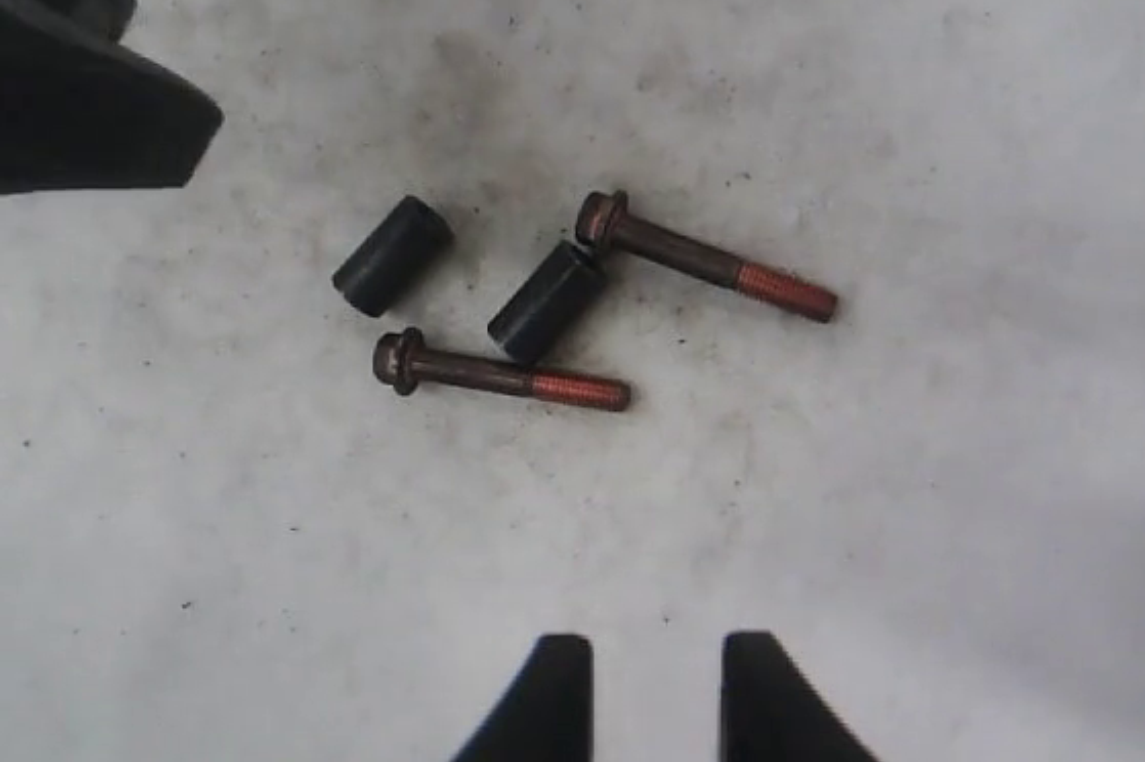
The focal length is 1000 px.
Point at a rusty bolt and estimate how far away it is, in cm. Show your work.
Pixel: (607, 226)
Opposite edges: (583, 209), (821, 323)
Span in the image = √((821 − 583)² + (323 − 209)²) = 264 px
True span ≈ 7.2 cm
Distance from the camera = focal length × true span ÷ span in the image = 1000 × 7.2 ÷ 264 = 27.3 cm
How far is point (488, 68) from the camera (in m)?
0.29
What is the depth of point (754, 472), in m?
0.28
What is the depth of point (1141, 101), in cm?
25.4
